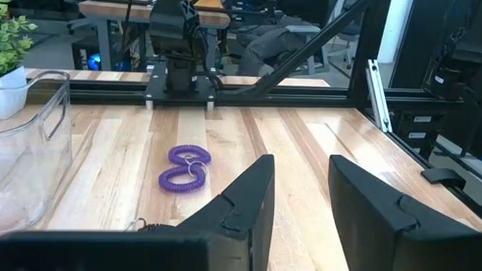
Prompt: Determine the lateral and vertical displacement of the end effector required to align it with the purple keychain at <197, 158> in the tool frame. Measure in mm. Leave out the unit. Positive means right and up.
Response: -118, -145

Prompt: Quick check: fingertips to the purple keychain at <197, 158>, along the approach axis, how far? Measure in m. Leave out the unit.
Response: 0.286

